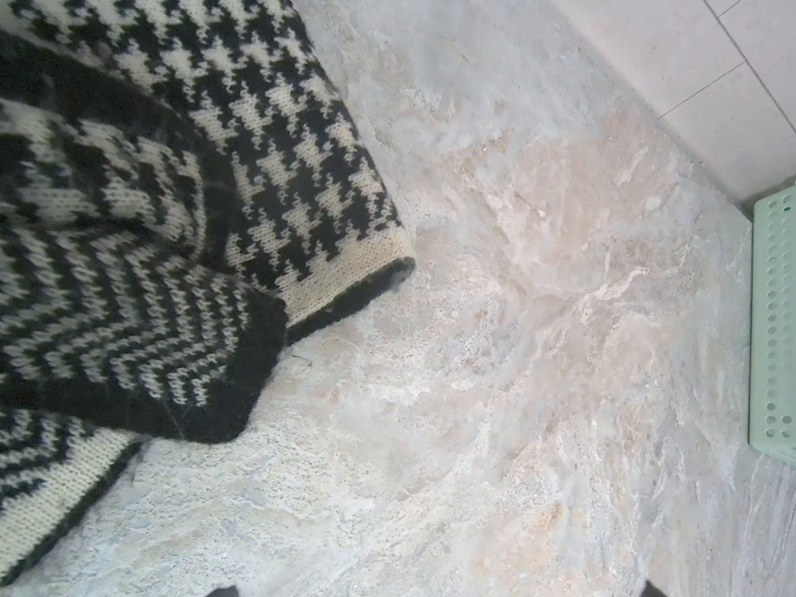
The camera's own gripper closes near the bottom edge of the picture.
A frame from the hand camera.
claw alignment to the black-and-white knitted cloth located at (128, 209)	10.4 centimeters to the left; 6.8 centimeters up.
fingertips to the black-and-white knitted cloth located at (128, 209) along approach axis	8.2 centimeters.
